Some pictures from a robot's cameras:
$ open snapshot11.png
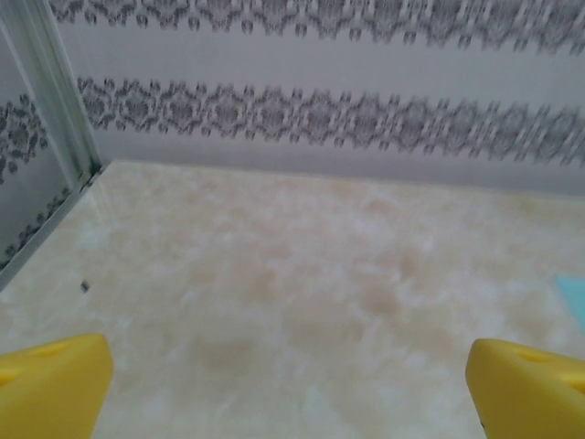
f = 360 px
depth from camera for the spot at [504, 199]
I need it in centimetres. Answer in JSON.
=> {"answer_cm": 47.2}
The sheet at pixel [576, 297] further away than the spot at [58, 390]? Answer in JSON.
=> {"answer": true}
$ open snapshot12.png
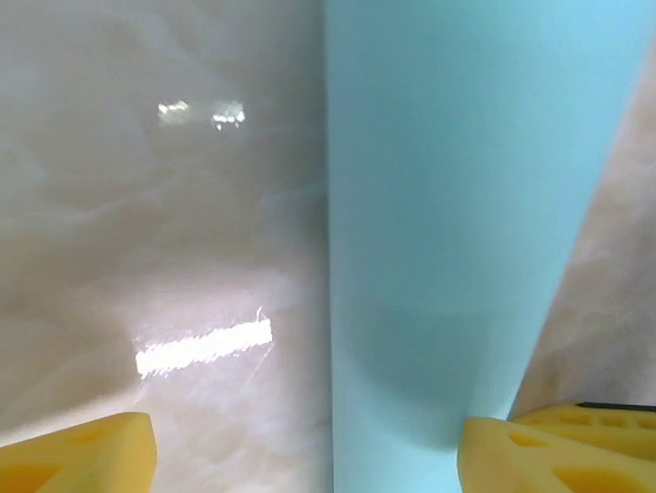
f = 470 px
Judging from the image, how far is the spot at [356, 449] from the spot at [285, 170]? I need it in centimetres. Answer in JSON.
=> {"answer_cm": 7.0}
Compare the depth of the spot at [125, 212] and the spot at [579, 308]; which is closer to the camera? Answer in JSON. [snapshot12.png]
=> {"answer": "spot at [125, 212]"}
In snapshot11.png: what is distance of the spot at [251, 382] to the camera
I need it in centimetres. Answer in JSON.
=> {"answer_cm": 27.6}
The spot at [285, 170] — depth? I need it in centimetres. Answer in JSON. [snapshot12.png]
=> {"answer_cm": 10.2}
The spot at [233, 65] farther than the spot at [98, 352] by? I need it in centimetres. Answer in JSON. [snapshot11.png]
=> {"answer_cm": 34.0}
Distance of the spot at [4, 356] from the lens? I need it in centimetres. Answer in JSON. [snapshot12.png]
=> {"answer_cm": 8.7}
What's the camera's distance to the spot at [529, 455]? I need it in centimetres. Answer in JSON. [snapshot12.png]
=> {"answer_cm": 7.2}
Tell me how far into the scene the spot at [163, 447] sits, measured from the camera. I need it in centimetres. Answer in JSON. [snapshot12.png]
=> {"answer_cm": 11.0}
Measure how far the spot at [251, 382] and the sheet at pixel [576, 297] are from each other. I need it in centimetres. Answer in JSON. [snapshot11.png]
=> {"answer_cm": 32.4}
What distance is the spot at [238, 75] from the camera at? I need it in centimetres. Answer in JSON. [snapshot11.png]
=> {"answer_cm": 43.5}
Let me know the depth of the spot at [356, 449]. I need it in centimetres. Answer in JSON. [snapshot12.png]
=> {"answer_cm": 11.5}
